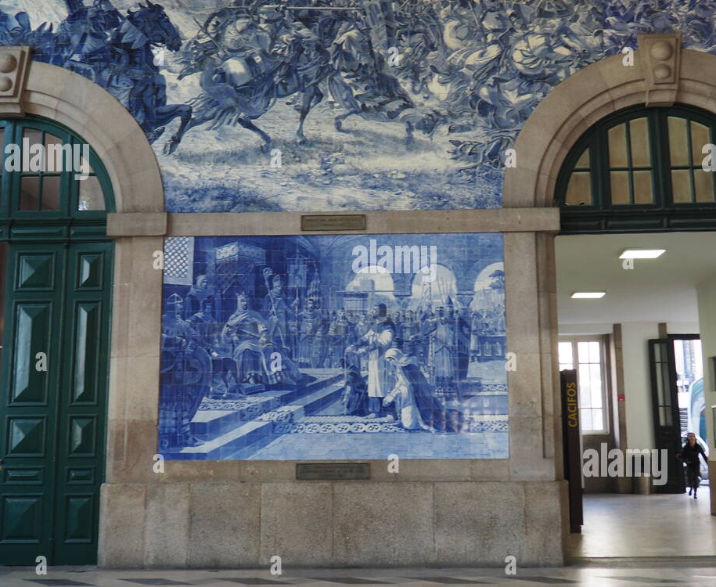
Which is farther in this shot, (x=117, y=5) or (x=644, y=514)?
(x=644, y=514)

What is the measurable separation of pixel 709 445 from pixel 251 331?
9.54 metres

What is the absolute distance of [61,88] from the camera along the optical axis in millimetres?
11238

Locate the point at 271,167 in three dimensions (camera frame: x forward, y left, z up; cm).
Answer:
(1100, 108, 160)

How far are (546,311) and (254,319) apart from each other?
3.58 metres

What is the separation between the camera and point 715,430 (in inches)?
612

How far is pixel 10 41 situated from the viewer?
11443 millimetres

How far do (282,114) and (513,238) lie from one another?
3.33 meters

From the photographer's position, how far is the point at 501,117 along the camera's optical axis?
10905 mm

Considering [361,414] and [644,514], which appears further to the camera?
[644,514]

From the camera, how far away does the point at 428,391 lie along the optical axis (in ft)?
34.3

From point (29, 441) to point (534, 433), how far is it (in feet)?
20.2

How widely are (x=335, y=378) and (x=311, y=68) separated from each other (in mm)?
3969

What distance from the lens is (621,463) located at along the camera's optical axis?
76.9 feet

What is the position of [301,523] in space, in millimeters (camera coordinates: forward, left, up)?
(10250, 663, -2714)

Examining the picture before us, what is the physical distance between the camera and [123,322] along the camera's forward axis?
10.8 m

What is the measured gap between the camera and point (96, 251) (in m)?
11.1

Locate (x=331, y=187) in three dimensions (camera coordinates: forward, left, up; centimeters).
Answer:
(1092, 33, 133)

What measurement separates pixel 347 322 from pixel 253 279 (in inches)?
50.8

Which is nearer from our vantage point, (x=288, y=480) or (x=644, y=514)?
(x=288, y=480)

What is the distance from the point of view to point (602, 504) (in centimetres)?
1920
